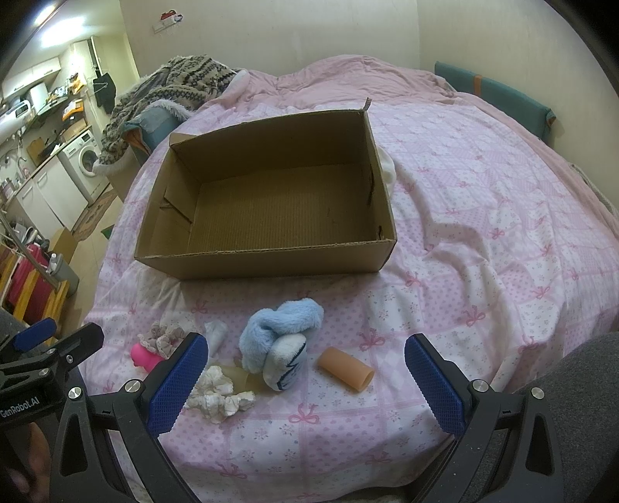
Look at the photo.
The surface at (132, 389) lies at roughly 2.3 in from the camera.
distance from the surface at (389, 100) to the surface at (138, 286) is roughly 44.6 in
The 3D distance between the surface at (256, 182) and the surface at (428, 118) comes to 26.2 in.
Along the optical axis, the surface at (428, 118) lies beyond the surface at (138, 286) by 12.4 in.
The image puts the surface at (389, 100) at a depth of 32.7 in.
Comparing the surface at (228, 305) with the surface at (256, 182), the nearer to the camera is the surface at (228, 305).
